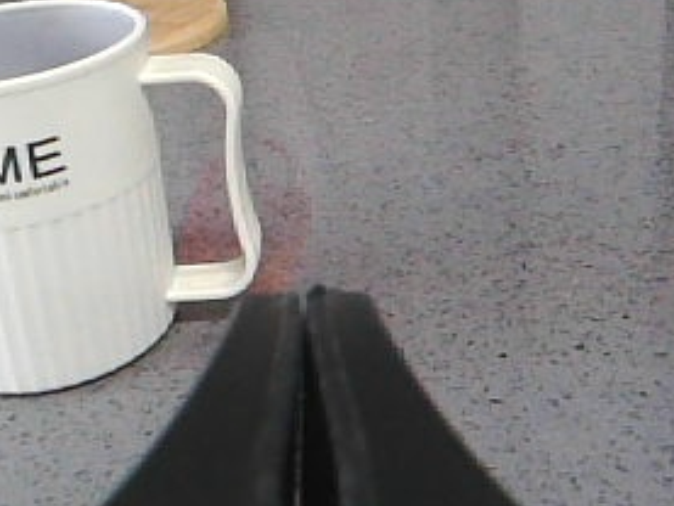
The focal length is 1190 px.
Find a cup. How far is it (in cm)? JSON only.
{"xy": [10, 125], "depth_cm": 31.2}
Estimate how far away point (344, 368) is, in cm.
9.5
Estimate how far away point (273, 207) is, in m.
0.440
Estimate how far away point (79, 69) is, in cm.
31.7
